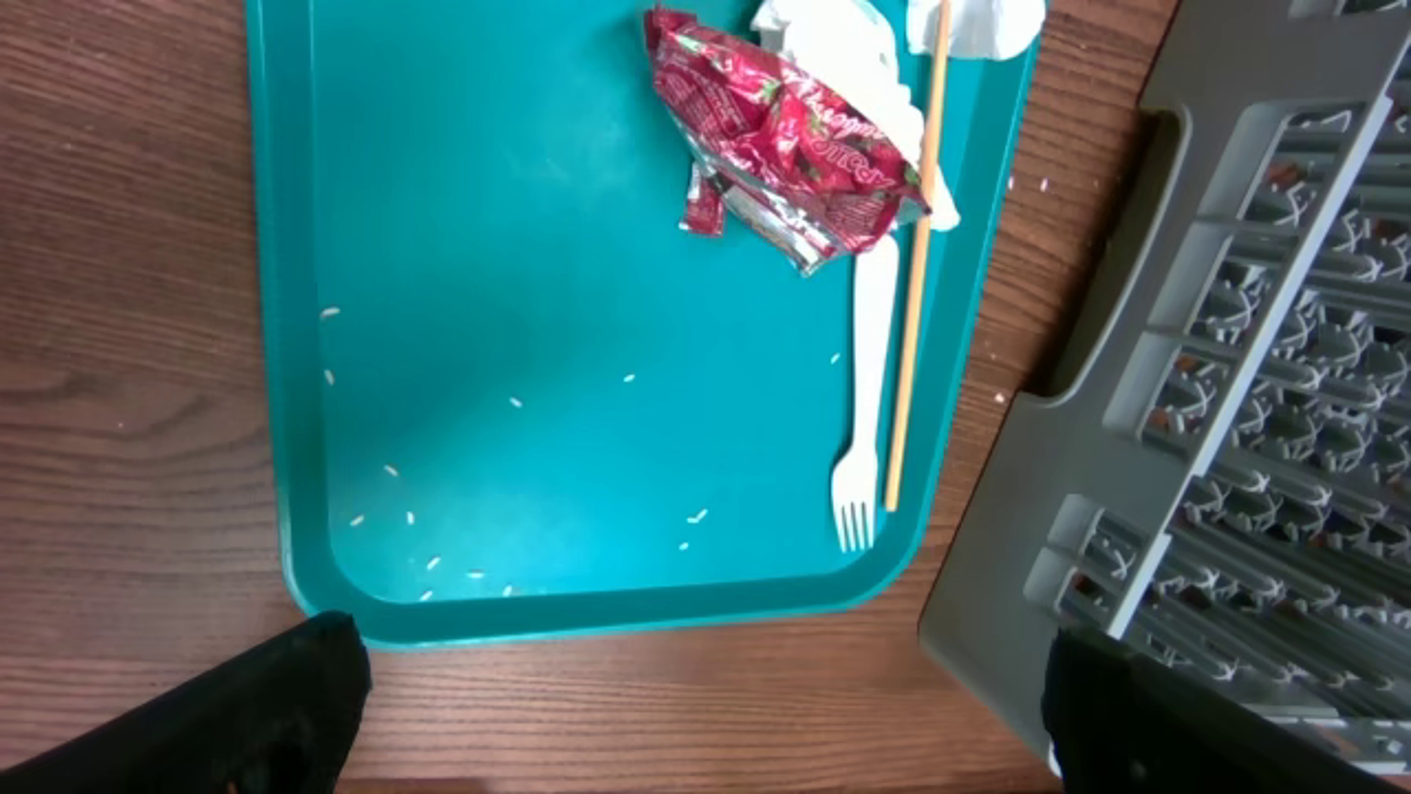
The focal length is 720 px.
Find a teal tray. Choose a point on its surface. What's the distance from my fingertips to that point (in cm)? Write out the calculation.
Where the fingertips would meet: at (701, 652), depth ≈ 9.5 cm
Teal tray: at (472, 146), depth ≈ 26.7 cm
Ahead = object depth - fingertip depth = 26.7 - 9.5 = 17.2 cm
Right of the fingertips ≈ -8.7 cm
Down from the fingertips ≈ -12.8 cm
Total distance = sqrt(ahead^2 + right^2 + down^2) = sqrt(17.2^2 + (-8.7)^2 + (-12.8)^2) = 23.1 cm
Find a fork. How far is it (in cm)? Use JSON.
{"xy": [874, 272], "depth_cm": 32.9}
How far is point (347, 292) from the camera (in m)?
0.269
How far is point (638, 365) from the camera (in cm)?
31.3
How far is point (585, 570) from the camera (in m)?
0.339
